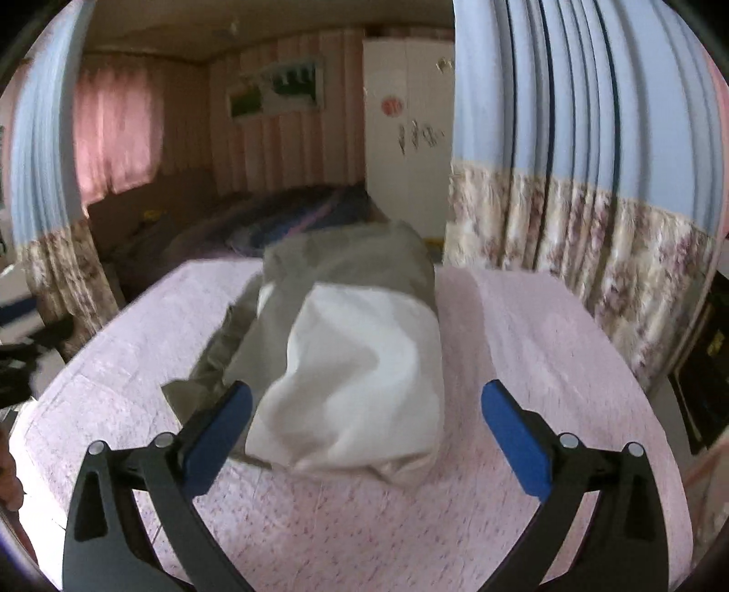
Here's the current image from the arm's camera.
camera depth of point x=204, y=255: 152.4 centimeters
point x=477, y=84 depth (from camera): 42.7 centimeters
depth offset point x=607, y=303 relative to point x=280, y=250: 15.3 centimeters
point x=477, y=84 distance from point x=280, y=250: 52.8 centimeters
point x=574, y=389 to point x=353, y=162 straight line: 318.6 centimeters
